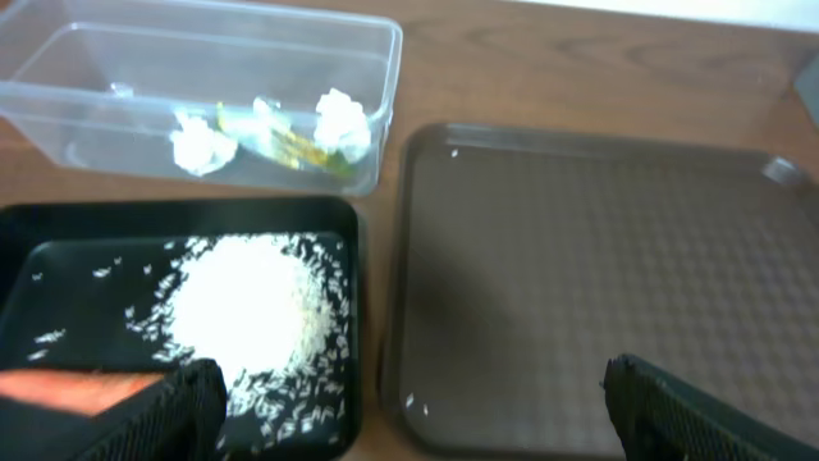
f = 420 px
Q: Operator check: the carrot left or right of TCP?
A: left
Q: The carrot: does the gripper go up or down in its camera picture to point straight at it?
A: down
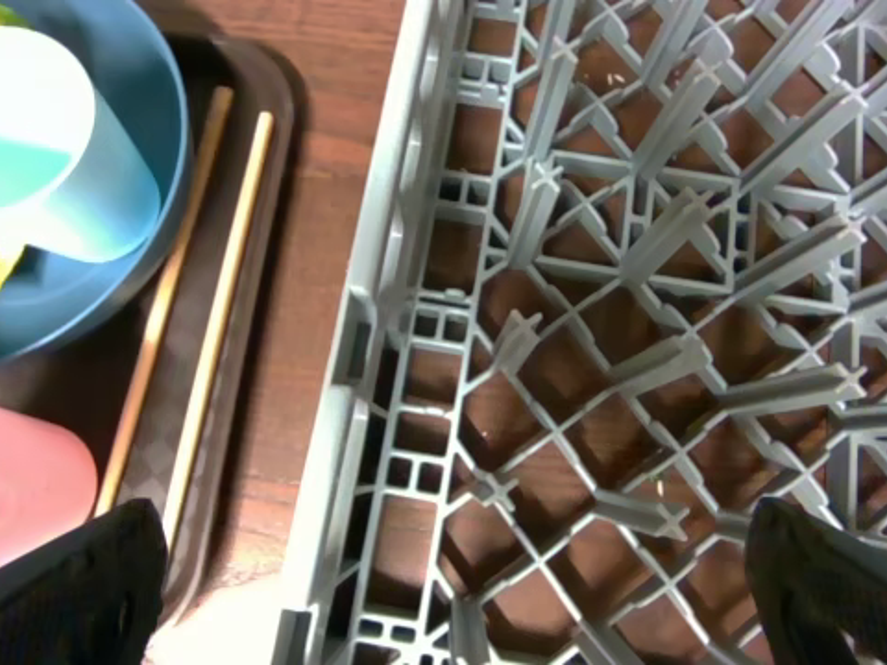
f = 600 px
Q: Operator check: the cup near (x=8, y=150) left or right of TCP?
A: left
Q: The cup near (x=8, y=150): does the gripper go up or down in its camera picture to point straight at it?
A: up
